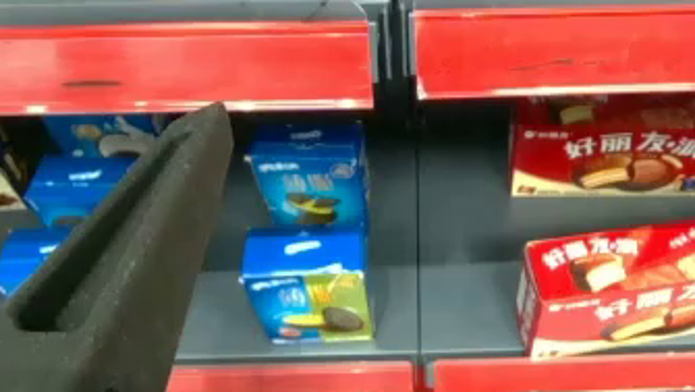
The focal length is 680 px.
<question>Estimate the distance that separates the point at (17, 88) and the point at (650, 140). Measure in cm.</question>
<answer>51.2 centimeters.</answer>
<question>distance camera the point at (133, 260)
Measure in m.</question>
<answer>0.091 meters.</answer>
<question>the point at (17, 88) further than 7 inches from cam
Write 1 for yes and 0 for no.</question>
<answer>1</answer>
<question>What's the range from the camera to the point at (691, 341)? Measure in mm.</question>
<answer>574 millimeters.</answer>
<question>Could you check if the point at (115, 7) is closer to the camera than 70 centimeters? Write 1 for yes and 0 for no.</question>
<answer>1</answer>
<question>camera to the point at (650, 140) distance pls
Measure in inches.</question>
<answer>23.8 inches.</answer>
